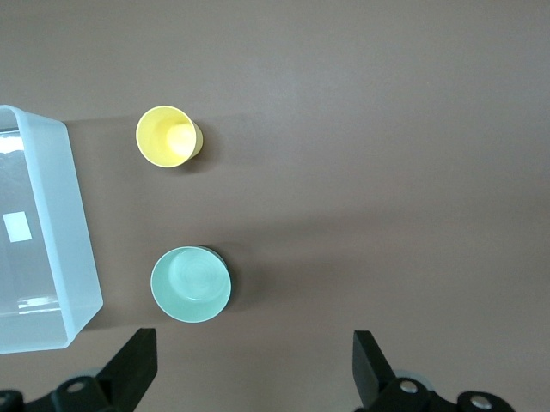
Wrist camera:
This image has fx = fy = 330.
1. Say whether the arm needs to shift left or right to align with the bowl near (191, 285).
left
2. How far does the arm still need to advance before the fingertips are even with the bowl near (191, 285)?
approx. 36.6 centimetres
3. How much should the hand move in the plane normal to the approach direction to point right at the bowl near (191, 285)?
13.0 centimetres left, 9.2 centimetres down
